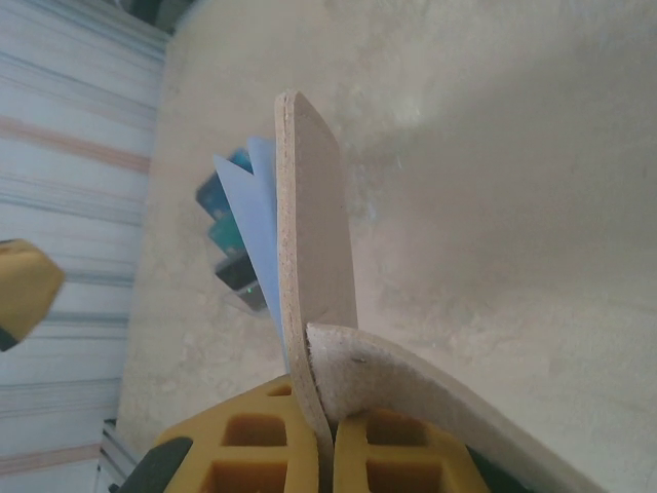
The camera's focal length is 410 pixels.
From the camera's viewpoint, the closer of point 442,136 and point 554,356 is point 554,356.
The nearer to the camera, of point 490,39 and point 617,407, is point 617,407.
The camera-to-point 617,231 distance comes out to 19 cm.
